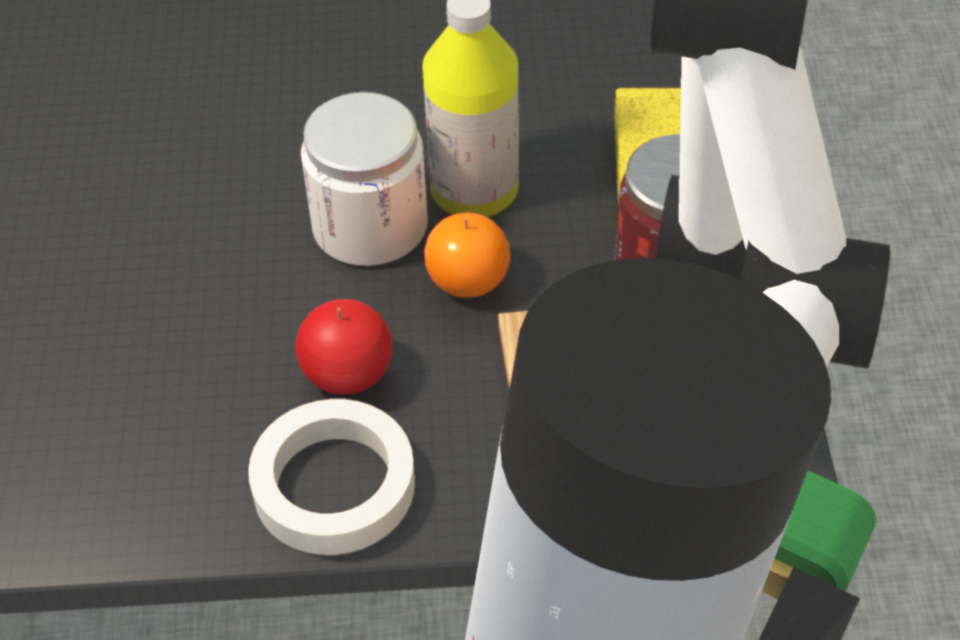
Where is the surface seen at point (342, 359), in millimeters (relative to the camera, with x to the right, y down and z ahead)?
(-92, 26, 1056)

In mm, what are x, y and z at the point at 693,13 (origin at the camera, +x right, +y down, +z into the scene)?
(87, -124, 640)

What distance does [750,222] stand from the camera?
67.8cm

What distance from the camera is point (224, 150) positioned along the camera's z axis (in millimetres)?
1258

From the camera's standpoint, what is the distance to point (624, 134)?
120.7cm

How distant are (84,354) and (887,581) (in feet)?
4.139

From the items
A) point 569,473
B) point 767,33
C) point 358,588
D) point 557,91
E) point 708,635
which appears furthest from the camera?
point 557,91

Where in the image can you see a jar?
(365, 178)

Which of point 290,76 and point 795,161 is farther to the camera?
point 290,76

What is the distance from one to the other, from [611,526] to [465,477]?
0.635 metres

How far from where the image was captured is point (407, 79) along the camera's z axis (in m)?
1.308

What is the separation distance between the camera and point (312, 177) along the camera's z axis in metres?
1.121

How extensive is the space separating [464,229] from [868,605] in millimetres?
1119

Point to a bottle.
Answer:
(471,113)

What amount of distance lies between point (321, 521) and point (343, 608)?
1059 mm

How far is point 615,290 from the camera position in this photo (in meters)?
0.456

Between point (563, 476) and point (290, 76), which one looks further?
point (290, 76)

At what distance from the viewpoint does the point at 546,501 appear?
1.419 ft

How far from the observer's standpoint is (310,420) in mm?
1056
